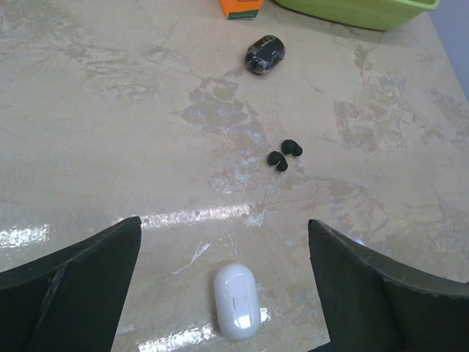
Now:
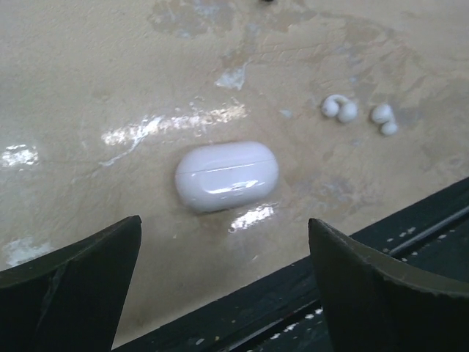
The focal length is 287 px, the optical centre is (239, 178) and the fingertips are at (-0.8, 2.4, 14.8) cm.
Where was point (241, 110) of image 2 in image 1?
[260, 241]
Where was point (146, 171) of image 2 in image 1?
[197, 279]
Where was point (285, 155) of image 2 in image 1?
[288, 273]
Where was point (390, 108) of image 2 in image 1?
[363, 241]
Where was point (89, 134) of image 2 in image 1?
[167, 253]
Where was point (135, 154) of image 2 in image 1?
[192, 267]
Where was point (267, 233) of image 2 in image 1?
[273, 332]
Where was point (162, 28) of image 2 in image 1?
[215, 189]
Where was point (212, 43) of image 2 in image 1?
[244, 197]
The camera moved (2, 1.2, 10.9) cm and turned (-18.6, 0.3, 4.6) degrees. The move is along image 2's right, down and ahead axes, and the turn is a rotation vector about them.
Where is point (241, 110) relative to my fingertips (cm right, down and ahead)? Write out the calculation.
Match in image 1: (260, 241)
Lens distortion: small
With the camera's turn undone = (260, 241) rotated by (18.6, -0.3, -4.6) degrees = (259, 145)
Parallax in y = 145 − 110 = 35 px
Pixels from centre = 145 − 178 = -33 px
Depth = (focal length × move down − pixels from centre × move ahead) ÷ parallax = (287 × 1.2 − (-33) × 10.9) ÷ 35 = (344.4 − (-359.7)) ÷ 35 = 704.1 ÷ 35 = 20.1 cm
Right of the camera = (x − centre x) × depth ÷ focal length = (241 − 239) × 20.1 ÷ 287 = 0.1 cm
Down from the camera = (y − centre y) × depth ÷ focal length = (110 − 178) × 20.1 ÷ 287 = -4.8 cm
From the fingertips = (right, down, depth) − fingertips = (0.1, -4.8, 20.1) − (-0.8, 2.4, 14.8) = (0.9, -7.2, 5.3) cm
Between the fingers? no
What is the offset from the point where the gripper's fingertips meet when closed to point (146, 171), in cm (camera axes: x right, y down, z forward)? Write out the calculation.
Match in image 1: (197, 279)
Lens distortion: small
With the camera's turn undone = (197, 279) rotated by (18.6, -0.3, -4.6) degrees = (202, 185)
Parallax in x = 202 − 146 = 56 px
Pixels from centre = 202 − 239 = -37 px
Depth = (focal length × move right − pixels from centre × move ahead) ÷ parallax = (287 × 2 − (-37) × 10.9) ÷ 56 = (574 − (-403.3)) ÷ 56 = 977.3 ÷ 56 = 17.5 cm
Right of the camera = (x − centre x) × depth ÷ focal length = (146 − 239) × 17.5 ÷ 287 = -5.7 cm
Down from the camera = (y − centre y) × depth ÷ focal length = (171 − 178) × 17.5 ÷ 287 = -0.4 cm
From the fingertips = (right, down, depth) − fingertips = (-5.7, -0.4, 17.5) − (-0.8, 2.4, 14.8) = (-4.9, -2.8, 2.7) cm
Between the fingers? no
